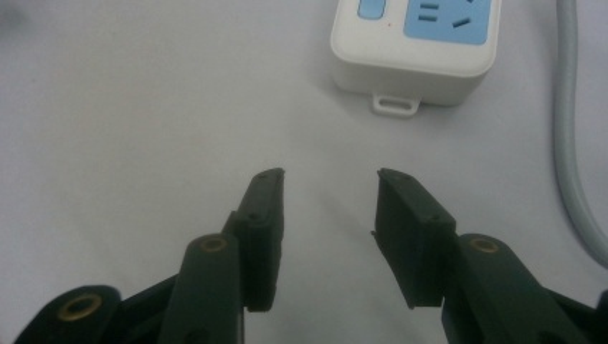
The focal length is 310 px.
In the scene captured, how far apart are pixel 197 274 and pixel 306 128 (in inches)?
4.35

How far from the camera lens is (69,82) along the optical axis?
0.185 m

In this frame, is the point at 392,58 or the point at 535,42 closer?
the point at 392,58

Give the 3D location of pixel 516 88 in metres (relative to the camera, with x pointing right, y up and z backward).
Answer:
(0.105, 0.041, -0.153)

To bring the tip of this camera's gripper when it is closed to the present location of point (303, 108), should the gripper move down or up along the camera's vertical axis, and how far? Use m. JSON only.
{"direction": "up", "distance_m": 0.040}

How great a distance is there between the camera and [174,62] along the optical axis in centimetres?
18.0

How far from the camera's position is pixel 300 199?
0.151m

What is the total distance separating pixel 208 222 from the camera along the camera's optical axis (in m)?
0.153

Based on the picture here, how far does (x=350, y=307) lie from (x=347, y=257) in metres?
0.021

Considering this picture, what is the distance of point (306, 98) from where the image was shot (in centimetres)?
16.4

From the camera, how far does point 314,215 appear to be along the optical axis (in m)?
0.148

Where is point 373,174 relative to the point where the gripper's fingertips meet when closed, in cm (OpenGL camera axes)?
(2.5, 0.5, -3.8)

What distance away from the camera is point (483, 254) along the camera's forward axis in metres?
0.065

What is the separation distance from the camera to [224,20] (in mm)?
183

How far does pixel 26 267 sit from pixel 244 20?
0.176 meters

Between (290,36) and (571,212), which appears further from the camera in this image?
(290,36)

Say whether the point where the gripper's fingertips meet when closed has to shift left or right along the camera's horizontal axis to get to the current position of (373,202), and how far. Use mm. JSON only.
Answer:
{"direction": "right", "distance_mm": 24}

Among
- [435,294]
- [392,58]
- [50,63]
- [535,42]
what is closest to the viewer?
[435,294]

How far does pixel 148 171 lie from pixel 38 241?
2.65 inches

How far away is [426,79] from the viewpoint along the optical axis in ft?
0.442

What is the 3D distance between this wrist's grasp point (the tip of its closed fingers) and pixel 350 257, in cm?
4.5

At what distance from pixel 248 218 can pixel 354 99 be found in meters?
0.108

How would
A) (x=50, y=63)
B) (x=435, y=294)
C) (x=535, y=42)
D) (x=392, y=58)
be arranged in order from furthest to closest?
(x=50, y=63) > (x=535, y=42) > (x=392, y=58) > (x=435, y=294)

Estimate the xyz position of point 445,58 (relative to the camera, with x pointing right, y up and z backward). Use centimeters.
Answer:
(5.9, 4.8, -13.0)

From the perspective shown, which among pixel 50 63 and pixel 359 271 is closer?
pixel 359 271

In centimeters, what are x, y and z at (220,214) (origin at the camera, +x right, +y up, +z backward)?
(-4.1, -2.1, -15.4)

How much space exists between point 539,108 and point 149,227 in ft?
0.656
